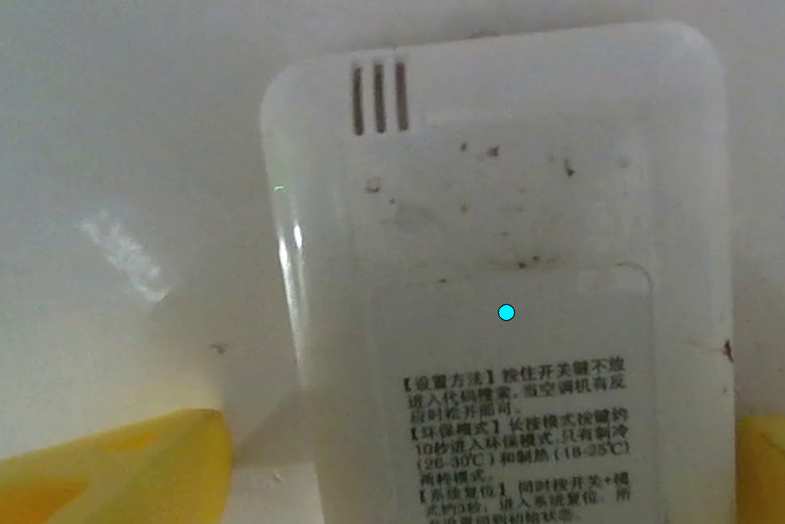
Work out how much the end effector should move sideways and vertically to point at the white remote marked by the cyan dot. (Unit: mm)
Shift it 3 mm to the right and 30 mm up.

